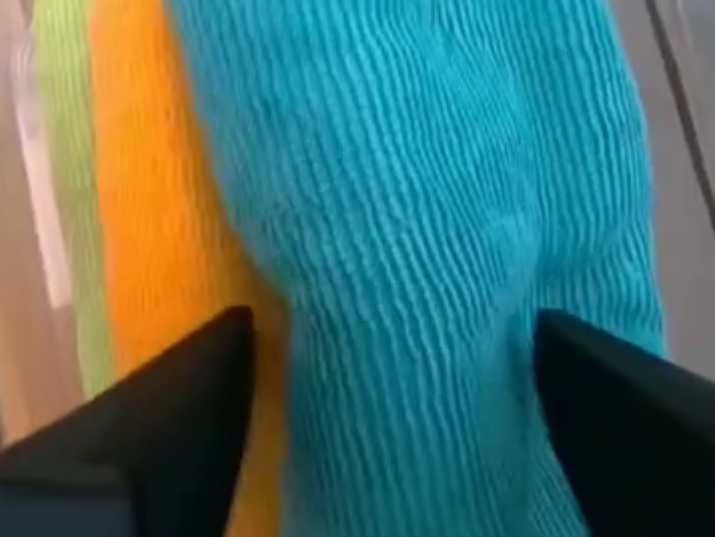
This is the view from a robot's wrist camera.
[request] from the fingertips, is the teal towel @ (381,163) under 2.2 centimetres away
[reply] No
